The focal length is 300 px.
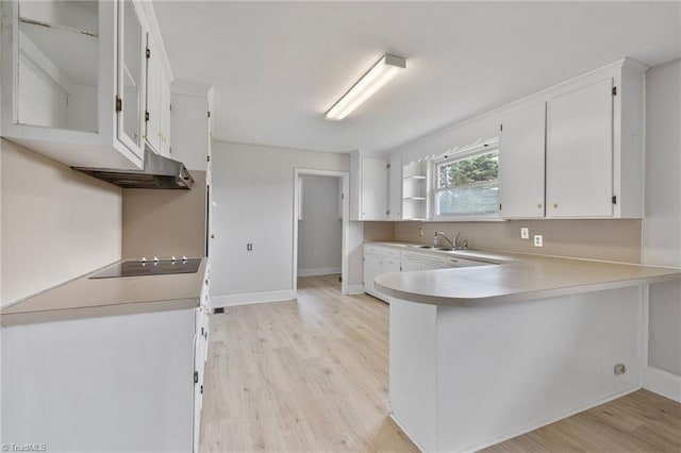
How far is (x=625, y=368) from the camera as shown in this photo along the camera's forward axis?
2.12 metres

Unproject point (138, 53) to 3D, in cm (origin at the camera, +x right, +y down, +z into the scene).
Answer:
(-106, -91, 157)

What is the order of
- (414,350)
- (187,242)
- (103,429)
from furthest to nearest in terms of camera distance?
(187,242) > (414,350) > (103,429)

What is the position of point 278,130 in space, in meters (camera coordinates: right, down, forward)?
(-0.81, -1.25, 3.86)

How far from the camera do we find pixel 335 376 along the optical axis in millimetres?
2352

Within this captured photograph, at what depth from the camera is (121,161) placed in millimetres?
1421

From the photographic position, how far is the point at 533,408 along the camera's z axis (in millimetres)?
1755

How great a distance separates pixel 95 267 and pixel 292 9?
1927 mm

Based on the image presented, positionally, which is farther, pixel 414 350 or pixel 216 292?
pixel 216 292

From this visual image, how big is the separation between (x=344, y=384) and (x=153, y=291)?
5.14 ft

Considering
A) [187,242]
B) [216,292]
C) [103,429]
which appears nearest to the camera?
[103,429]

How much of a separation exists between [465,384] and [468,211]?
2670mm

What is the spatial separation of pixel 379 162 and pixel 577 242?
9.97ft

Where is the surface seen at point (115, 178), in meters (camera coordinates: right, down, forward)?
(-1.43, -0.31, 1.88)

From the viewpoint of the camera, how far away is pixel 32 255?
1207 millimetres

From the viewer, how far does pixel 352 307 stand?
4289mm

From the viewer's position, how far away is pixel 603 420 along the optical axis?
6.06ft

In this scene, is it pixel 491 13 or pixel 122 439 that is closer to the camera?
pixel 122 439

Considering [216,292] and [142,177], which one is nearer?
[142,177]

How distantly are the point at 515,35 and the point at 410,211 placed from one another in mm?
2959

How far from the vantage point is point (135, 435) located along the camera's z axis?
1.10m

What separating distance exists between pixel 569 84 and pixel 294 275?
4.00m

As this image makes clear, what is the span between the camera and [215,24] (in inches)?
71.7
